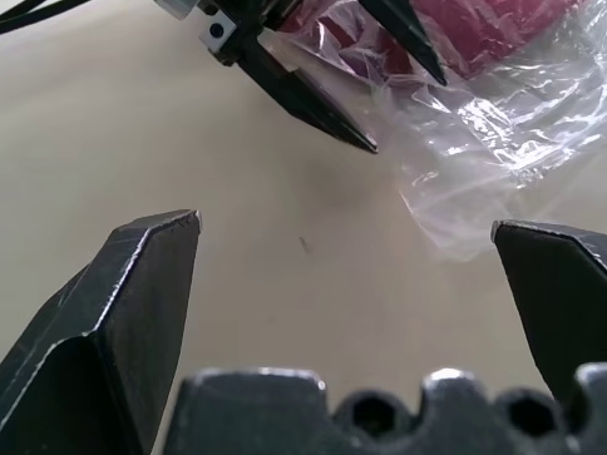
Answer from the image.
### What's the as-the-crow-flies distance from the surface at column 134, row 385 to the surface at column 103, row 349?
Roughly 0.4 inches.

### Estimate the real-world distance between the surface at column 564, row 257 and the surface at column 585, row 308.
Roughly 0.3 inches.

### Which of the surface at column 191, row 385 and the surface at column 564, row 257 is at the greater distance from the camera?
The surface at column 564, row 257.

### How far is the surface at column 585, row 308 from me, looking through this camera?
Roughly 2.8 inches.

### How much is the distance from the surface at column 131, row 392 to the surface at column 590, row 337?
Roughly 2.5 inches.

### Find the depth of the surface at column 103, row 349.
Roughly 2.3 inches.

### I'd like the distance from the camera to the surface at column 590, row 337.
Roughly 2.8 inches.

